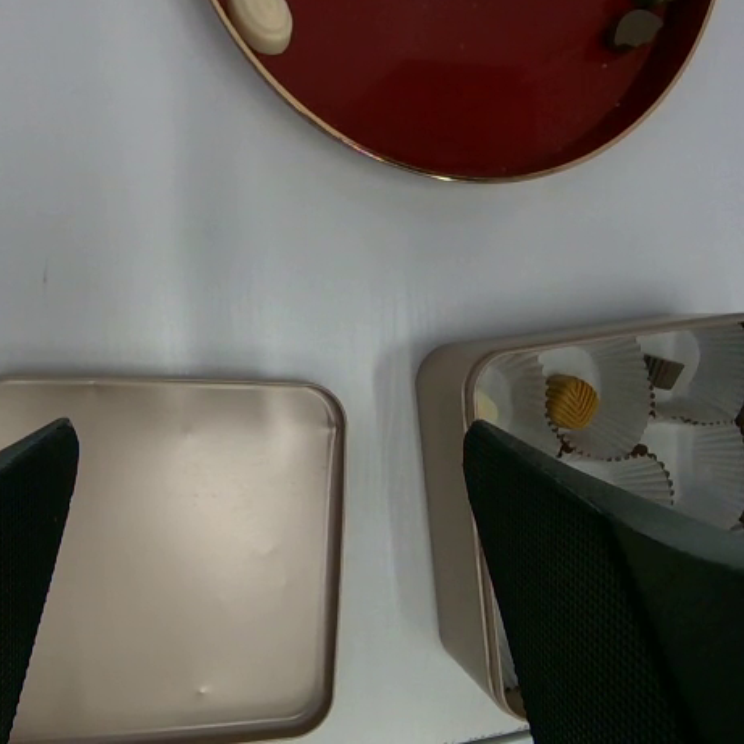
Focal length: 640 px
Question: If the cream candy @ column 262, row 12 and the tan candy @ column 572, row 399 were packed in a box in reverse order from how the photo shows them, which side would the cream candy @ column 262, row 12 be on, left or right?
Options: right | left
Answer: right

Question: If a bug swapped left and right in a detector, which object would it wrongly call the right one, the cream candy @ column 262, row 12 or the tan candy @ column 572, row 399?
Options: the cream candy | the tan candy
Answer: the cream candy

